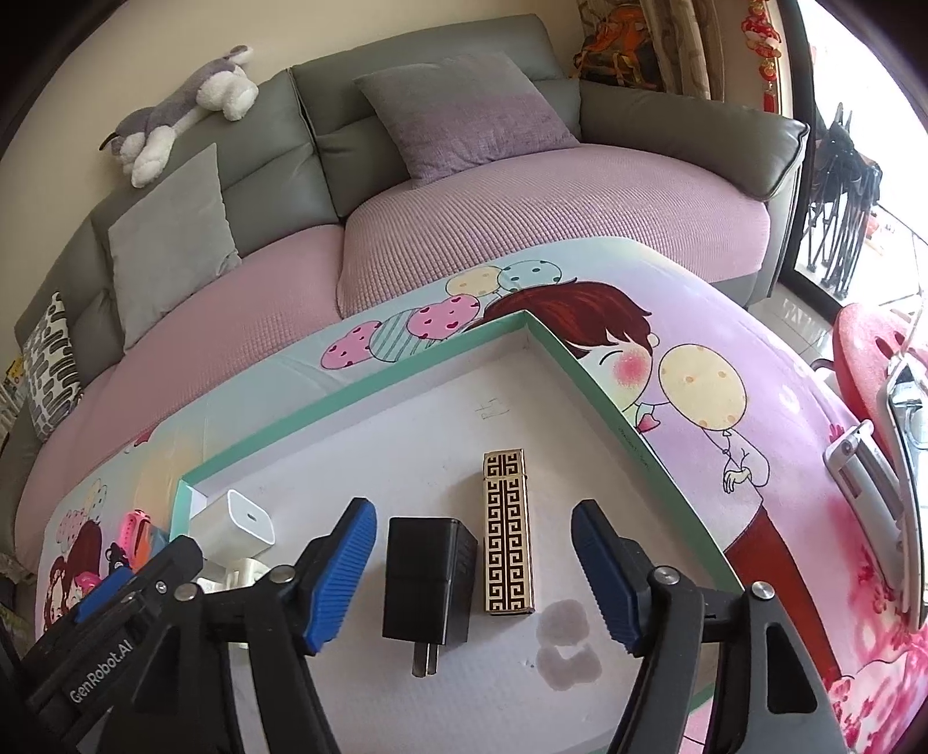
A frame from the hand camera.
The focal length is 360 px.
<question>Someone named the side of the white charger at (230,530) that the gold patterned lighter is on and got it right. Which side did they name, right or left?</question>
<answer>right</answer>
<question>If a tool must reach the gold patterned lighter from the side not facing the white charger at (230,530), is that right or left, from the camera's view?</question>
<answer>right</answer>
